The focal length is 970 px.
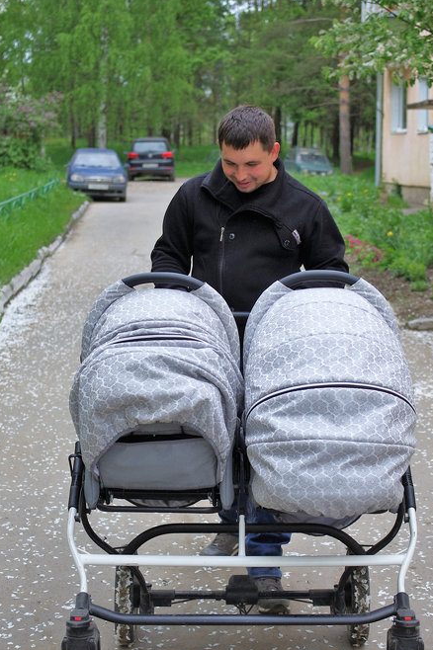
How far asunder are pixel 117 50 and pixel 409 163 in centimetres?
1974

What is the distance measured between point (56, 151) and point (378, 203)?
35.4 metres

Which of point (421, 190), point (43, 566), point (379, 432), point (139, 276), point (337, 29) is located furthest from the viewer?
point (421, 190)

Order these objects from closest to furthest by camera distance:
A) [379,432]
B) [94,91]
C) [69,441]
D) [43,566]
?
[379,432]
[43,566]
[69,441]
[94,91]

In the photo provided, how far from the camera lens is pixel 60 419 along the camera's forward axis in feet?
21.3

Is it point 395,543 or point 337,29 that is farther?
point 337,29

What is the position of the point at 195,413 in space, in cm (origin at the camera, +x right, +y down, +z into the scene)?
(-6, 25, 272)

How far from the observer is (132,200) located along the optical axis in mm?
25132

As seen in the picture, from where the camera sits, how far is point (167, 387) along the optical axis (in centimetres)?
271

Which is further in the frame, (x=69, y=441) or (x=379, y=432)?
(x=69, y=441)

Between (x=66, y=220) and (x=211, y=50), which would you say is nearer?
(x=66, y=220)

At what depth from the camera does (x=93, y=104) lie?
41.7 meters

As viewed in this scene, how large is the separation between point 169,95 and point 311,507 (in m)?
41.7

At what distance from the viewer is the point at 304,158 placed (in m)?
33.5

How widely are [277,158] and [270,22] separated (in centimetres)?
3823

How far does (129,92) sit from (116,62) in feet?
4.34

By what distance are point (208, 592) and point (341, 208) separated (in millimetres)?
14997

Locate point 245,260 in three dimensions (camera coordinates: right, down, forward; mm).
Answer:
(111, -246, 3702)

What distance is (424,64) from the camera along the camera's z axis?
9.13 metres

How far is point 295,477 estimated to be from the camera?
8.69 feet

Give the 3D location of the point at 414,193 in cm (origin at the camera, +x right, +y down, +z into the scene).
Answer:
(484, -322, 2373)

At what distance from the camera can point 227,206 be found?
3.70 meters

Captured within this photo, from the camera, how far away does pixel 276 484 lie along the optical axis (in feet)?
8.77
